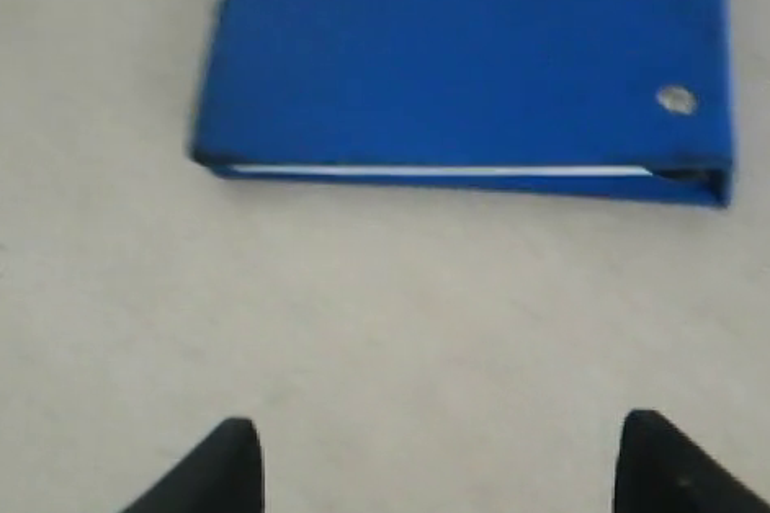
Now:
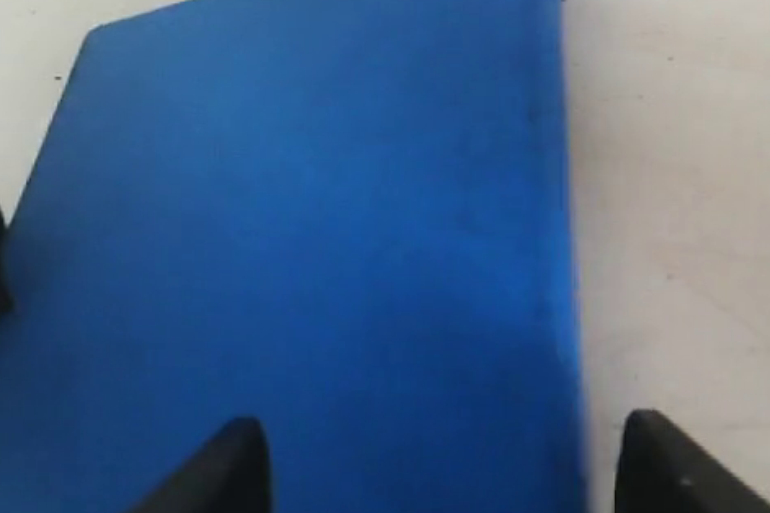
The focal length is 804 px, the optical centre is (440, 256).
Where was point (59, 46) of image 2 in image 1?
out of view
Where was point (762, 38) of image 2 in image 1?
out of view
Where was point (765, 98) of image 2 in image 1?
out of view
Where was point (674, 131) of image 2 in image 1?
out of view
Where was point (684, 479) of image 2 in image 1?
on the gripper
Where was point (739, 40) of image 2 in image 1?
out of view
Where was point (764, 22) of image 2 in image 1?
out of view
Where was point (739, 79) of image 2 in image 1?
out of view
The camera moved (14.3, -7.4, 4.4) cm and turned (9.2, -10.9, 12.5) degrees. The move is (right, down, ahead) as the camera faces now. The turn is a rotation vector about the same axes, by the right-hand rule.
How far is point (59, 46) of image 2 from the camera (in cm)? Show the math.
Match in image 1: out of view, so can't triangulate
Depth by eye ≈ 33.5 cm
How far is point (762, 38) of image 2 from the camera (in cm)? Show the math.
Match in image 1: out of view, so can't triangulate
Depth by eye ≈ 19.0 cm
